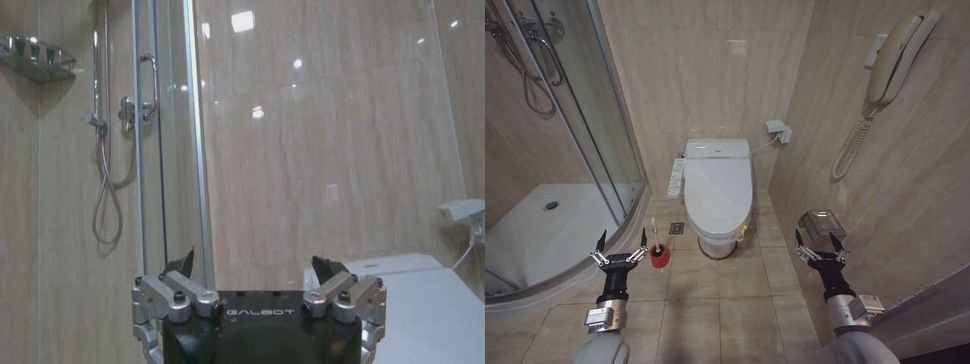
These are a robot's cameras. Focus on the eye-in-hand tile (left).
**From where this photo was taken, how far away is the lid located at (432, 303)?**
Approximately 60.9 centimeters.

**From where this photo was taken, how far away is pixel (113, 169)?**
Approximately 116.9 centimeters.

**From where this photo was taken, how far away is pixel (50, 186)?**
Approximately 121.3 centimeters.

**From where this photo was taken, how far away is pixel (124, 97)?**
Approximately 113.2 centimeters.

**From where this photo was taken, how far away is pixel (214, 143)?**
Approximately 116.7 centimeters.

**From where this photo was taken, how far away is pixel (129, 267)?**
Approximately 110.4 centimeters.

